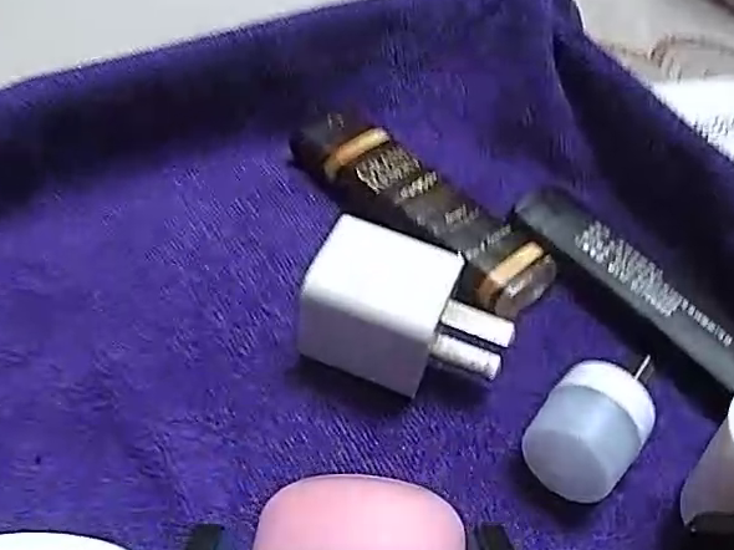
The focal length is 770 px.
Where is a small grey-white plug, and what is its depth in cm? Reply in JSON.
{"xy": [591, 427], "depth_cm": 14.6}
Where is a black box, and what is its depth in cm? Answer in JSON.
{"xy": [646, 291], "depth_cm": 18.1}
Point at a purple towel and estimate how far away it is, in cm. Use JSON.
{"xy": [110, 261], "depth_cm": 18.5}
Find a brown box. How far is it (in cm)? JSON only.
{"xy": [423, 204], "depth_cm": 19.2}
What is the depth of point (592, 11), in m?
0.293
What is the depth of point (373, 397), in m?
0.169
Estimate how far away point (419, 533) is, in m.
0.111
